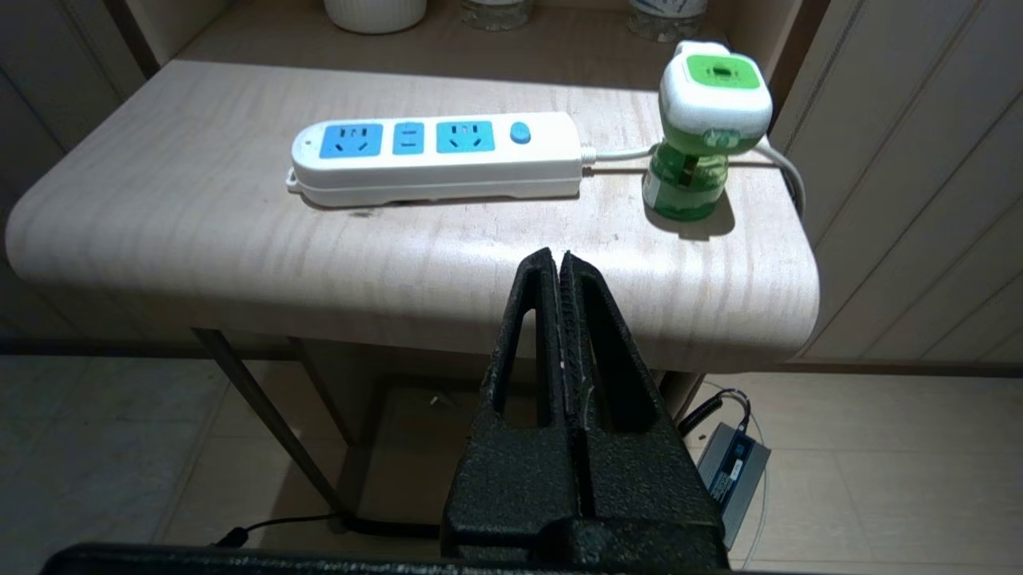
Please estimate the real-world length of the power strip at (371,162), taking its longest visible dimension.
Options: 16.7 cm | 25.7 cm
16.7 cm
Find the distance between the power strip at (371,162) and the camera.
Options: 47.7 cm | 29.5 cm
29.5 cm
